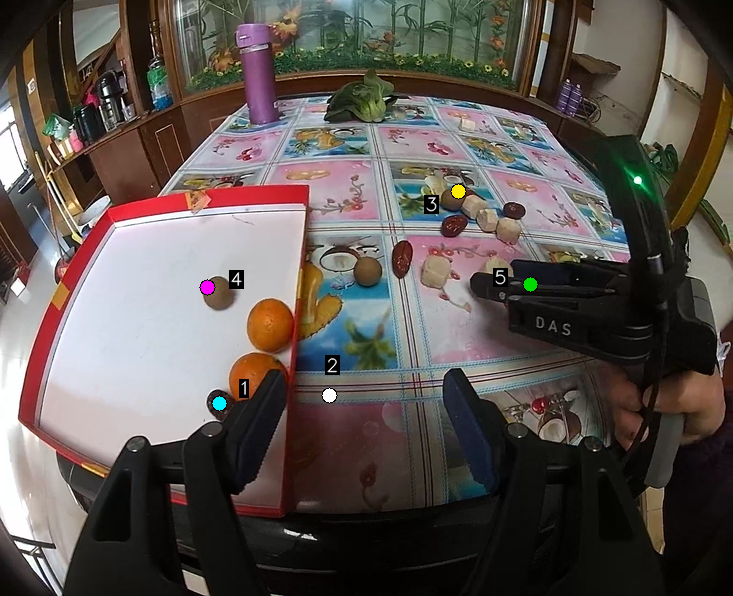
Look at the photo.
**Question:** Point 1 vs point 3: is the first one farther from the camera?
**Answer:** no

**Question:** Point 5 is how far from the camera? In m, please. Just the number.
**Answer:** 0.152

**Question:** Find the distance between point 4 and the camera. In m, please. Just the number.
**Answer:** 0.176

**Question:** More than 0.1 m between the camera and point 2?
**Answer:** yes

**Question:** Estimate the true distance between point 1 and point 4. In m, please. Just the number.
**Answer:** 0.083

